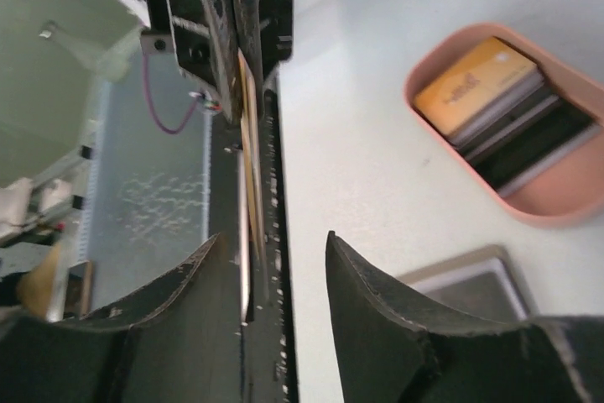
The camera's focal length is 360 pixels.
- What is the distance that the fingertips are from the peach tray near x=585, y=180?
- 26.9 centimeters
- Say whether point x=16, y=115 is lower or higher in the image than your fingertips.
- Higher
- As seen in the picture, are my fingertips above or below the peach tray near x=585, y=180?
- Below
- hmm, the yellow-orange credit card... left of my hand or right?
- Right
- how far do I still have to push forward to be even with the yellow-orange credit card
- 20.3 centimeters
